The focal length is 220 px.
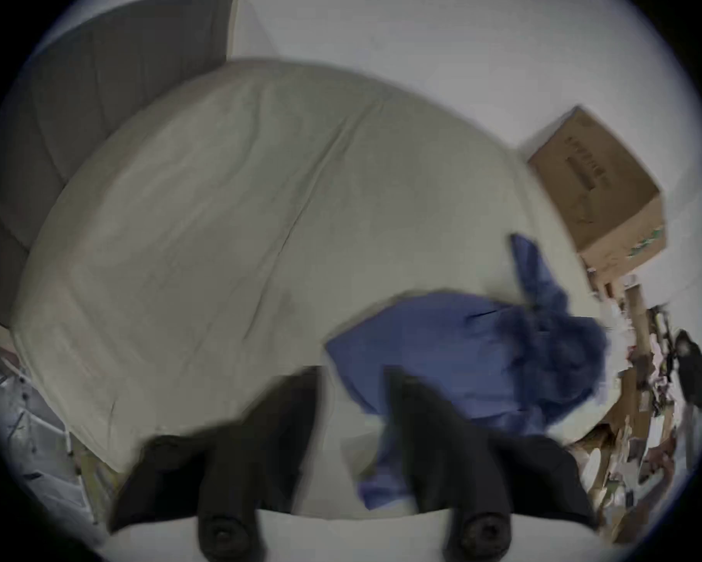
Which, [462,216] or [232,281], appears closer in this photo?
[232,281]

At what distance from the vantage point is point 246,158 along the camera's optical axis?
0.803 ft

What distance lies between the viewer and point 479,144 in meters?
0.518

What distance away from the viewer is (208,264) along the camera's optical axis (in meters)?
0.183

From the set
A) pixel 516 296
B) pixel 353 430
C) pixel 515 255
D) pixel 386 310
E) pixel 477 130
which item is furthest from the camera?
pixel 477 130

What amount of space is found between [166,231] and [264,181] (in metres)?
0.131

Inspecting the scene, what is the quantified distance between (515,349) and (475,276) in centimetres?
12.2

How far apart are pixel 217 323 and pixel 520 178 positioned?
84.1 cm

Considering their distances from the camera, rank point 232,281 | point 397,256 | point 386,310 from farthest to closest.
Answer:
point 397,256, point 386,310, point 232,281

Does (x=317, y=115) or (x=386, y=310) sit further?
(x=317, y=115)

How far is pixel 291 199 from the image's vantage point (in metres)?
0.236

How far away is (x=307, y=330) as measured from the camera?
0.187 metres

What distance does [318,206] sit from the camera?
0.793ft

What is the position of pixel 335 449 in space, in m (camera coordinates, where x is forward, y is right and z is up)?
(0.153, -0.013, -0.145)

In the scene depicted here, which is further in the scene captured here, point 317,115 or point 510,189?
point 510,189

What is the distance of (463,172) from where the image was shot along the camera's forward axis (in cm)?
38.2

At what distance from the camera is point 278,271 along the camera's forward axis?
0.200 metres

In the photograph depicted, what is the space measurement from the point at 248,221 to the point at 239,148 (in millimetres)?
139

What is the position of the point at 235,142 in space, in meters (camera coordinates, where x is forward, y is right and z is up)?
(0.253, -0.172, 0.205)

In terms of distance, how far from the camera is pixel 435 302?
23.0cm

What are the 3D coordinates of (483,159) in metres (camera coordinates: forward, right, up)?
(0.467, 0.362, 0.332)

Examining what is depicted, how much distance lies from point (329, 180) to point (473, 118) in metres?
0.900

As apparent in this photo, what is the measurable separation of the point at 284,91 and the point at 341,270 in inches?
17.72
